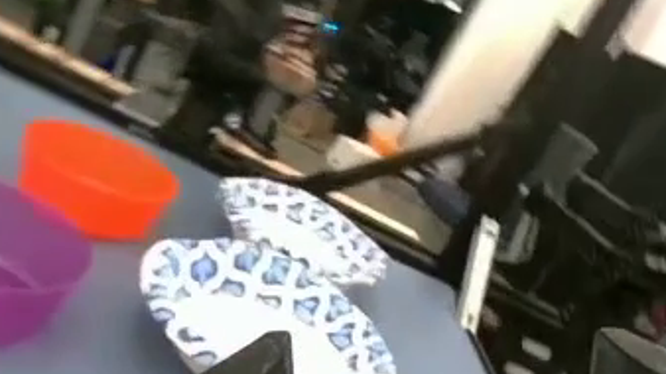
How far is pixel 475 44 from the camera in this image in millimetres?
3206

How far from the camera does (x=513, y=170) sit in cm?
80.2

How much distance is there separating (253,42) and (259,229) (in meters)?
0.18

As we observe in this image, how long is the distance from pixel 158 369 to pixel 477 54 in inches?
119.05

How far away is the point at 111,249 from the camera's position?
1.712 ft

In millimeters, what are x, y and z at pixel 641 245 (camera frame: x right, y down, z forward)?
(406, 76, 805)

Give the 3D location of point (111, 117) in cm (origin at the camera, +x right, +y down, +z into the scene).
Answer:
(-25.2, -7.8, 76.2)

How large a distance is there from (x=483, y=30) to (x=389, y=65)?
98.0 cm

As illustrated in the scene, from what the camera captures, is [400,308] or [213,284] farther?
[400,308]

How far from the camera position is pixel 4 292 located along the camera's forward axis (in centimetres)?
34.0

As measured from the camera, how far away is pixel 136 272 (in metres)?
0.51

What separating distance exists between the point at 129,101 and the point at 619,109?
9.753 feet

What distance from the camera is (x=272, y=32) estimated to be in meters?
0.60

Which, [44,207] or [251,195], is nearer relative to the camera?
[44,207]

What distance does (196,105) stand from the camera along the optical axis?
2.497 feet

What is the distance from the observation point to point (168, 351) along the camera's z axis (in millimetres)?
434

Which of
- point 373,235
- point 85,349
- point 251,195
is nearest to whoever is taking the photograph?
point 85,349

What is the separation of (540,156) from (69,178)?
0.55 m

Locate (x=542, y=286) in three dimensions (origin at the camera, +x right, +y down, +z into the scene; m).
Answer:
(0.314, 0.148, 0.923)

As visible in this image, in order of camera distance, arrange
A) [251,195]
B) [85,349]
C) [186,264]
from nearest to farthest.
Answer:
1. [85,349]
2. [186,264]
3. [251,195]

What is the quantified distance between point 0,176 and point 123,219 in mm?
108

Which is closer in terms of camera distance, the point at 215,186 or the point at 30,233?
the point at 30,233

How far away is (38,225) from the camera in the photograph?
41.6 cm
